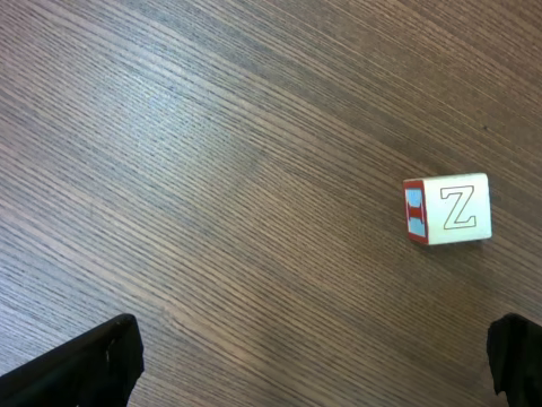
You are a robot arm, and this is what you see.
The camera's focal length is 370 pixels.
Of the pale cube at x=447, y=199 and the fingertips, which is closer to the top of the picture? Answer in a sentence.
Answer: The pale cube at x=447, y=199 is nearer the top of the picture than the fingertips.
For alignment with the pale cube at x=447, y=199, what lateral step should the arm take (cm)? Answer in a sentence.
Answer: To line the gripper up with the pale cube at x=447, y=199, it needs to move 5.6 centimetres right.
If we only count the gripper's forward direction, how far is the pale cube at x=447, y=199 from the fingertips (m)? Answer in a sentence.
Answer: In the pointing direction, the distance still to close between the jaws and the pale cube at x=447, y=199 is 0.077 metres.
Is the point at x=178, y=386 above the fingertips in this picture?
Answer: No.
